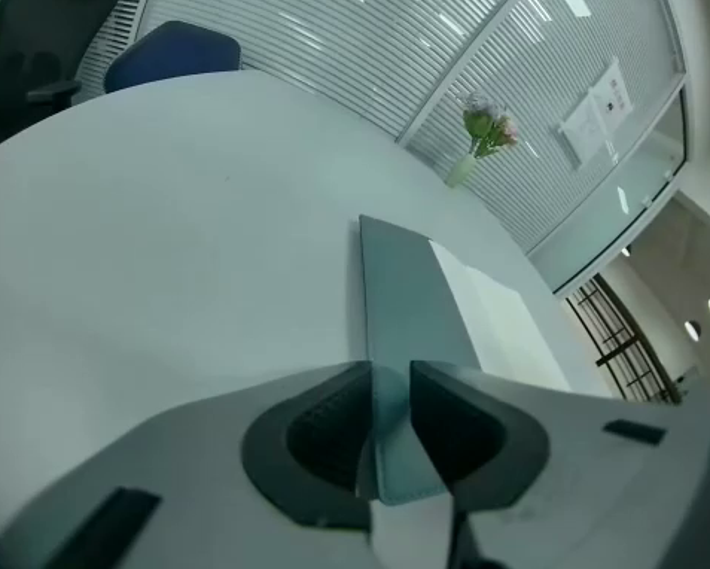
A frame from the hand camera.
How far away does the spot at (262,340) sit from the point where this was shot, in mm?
111 mm
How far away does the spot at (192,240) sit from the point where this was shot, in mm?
119 mm
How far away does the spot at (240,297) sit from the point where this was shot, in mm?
118 mm
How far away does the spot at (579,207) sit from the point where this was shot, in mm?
861 mm
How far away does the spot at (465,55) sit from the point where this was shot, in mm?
437 mm
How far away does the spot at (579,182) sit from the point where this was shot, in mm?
754 mm
